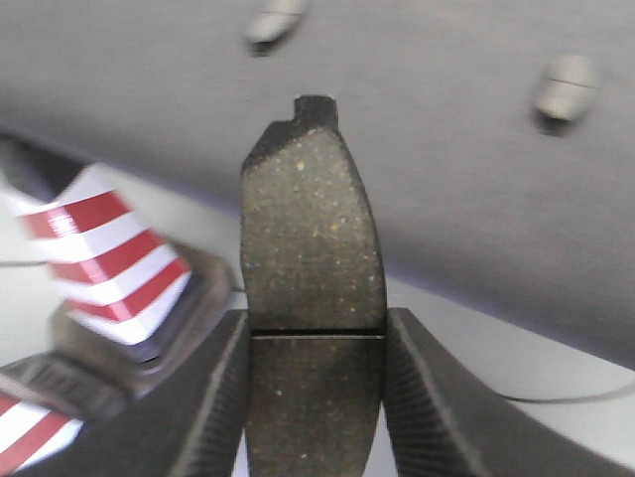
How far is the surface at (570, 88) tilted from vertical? approximately 88 degrees
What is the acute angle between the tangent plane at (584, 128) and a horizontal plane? approximately 0 degrees
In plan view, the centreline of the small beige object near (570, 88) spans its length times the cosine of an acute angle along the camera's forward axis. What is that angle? approximately 40 degrees
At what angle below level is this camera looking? approximately 59 degrees
